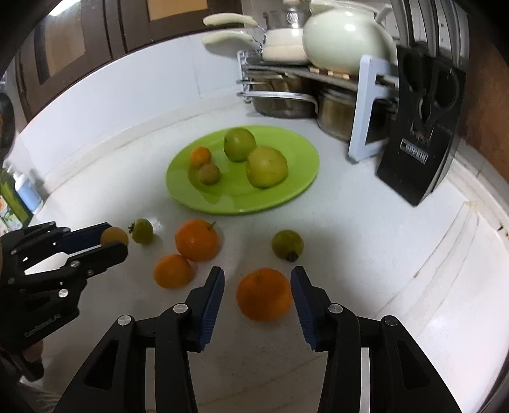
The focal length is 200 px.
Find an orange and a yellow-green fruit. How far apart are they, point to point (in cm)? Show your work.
Orange: at (197, 240), depth ≈ 16.6 cm
Yellow-green fruit: at (267, 166), depth ≈ 21.1 cm
Difference across the image ≈ 9.9 cm
Depth difference = 21.1 − 16.6 = 4.5 cm
Distance = √(difference across the image² + depth difference²) = √(9.9² + 4.5²) = 10.9 cm
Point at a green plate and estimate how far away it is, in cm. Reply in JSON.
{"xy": [232, 195], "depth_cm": 23.3}
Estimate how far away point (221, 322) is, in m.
0.15
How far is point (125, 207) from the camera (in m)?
0.25
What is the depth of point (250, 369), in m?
0.12
